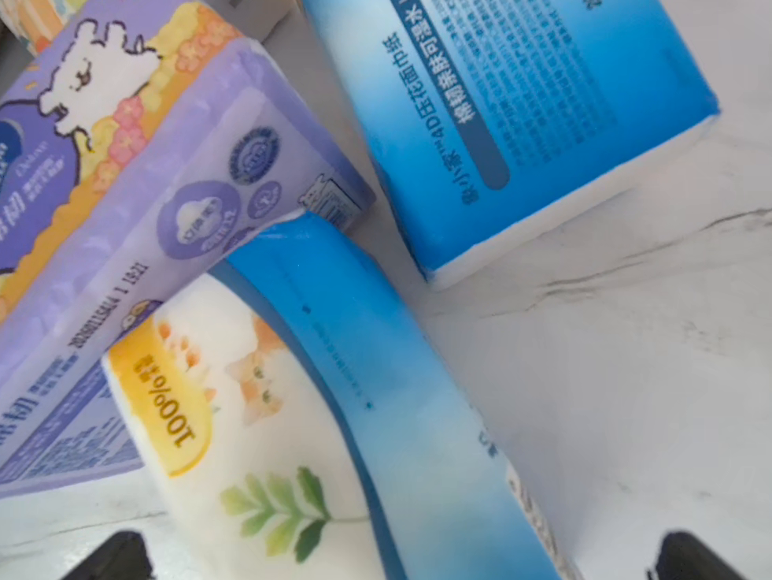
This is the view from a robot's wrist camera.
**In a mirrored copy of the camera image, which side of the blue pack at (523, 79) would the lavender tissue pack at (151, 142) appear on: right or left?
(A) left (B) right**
(B)

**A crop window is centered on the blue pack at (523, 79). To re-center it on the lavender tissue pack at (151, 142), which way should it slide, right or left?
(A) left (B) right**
(A)

